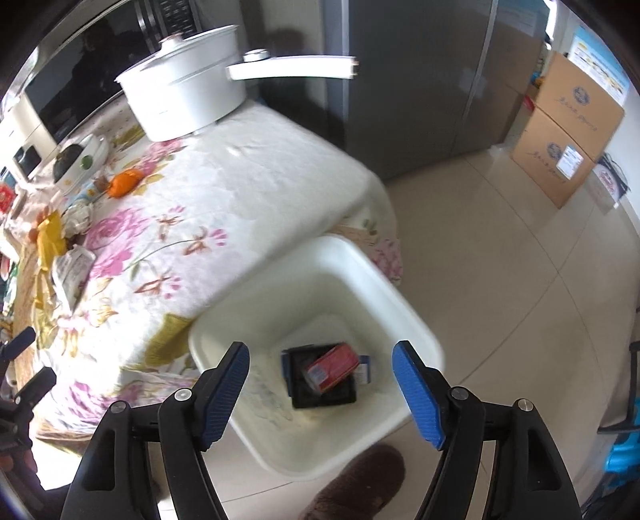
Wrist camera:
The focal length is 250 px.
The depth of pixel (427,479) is 36.6 centimetres.
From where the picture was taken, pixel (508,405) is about 41.0 centimetres away.
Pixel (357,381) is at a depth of 42.1 centimetres.
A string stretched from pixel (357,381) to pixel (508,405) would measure 40.3 centimetres.
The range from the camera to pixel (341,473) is 38.0 centimetres.
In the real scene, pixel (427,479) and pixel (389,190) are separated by 73.1 centimetres, point to point.
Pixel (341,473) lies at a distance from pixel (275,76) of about 71.9 centimetres.
